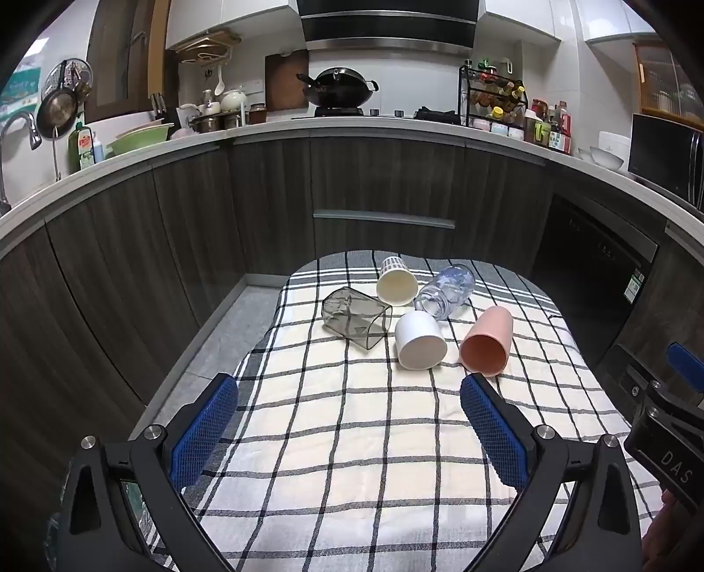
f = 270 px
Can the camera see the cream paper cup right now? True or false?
true

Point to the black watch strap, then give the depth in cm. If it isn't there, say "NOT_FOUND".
NOT_FOUND

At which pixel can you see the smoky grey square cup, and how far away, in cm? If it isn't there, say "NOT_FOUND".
(357,317), 38 cm

